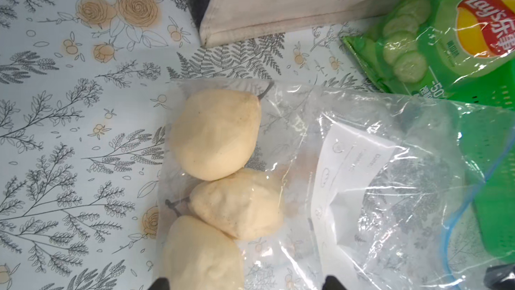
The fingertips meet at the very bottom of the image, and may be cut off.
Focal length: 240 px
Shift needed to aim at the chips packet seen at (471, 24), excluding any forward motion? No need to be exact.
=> right 260 millimetres; up 89 millimetres
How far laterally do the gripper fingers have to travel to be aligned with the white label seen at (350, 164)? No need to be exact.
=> right 85 millimetres
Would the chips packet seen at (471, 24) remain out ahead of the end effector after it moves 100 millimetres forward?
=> yes
